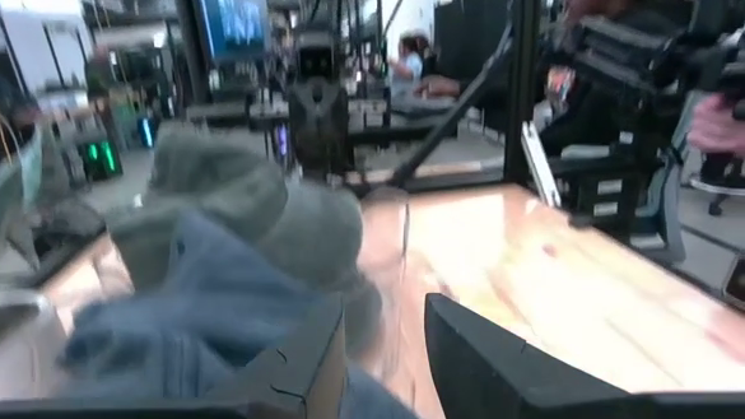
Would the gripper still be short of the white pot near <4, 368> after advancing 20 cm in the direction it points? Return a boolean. False
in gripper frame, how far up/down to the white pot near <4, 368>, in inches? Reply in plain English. The gripper's vertical error to the white pot near <4, 368>, expressed in its own frame, is 5.3 in down.
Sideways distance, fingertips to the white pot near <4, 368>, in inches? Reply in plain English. The arm's lateral step to align the jaws with the white pot near <4, 368> is 9.9 in to the left.
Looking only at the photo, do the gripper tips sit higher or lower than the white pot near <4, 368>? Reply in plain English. In the photo, the gripper tips appear higher than the white pot near <4, 368>.
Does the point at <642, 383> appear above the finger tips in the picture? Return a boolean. False.
